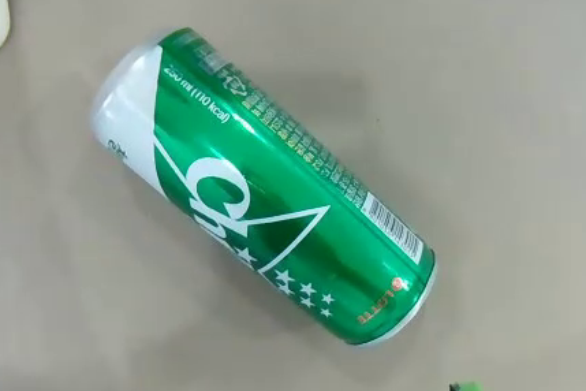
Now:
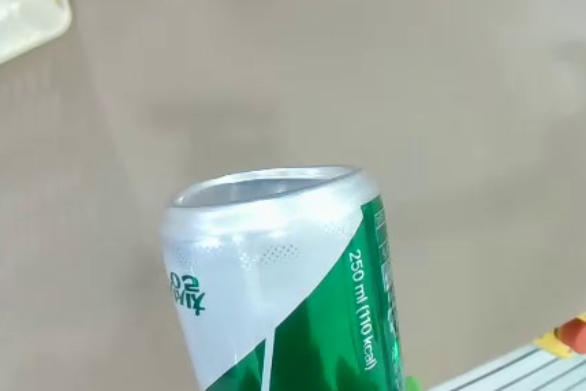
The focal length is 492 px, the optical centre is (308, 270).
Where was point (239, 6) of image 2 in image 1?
[271, 22]
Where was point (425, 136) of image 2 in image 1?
[538, 257]
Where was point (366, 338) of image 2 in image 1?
moved
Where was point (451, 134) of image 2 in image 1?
[573, 256]
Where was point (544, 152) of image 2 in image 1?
out of view
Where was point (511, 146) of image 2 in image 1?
out of view
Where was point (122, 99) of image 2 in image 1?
[72, 163]
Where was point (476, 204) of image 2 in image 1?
out of view
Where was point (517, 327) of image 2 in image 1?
out of view
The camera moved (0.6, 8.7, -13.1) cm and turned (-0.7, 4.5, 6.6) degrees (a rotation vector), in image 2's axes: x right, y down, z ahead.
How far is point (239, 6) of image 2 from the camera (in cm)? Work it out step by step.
In image 1: (271, 22)
Lens distortion: too large to triangulate
Depth ≈ 32.9 cm
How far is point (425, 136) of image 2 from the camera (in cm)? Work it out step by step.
In image 1: (538, 257)
Lens distortion: too large to triangulate
Depth ≈ 38.4 cm
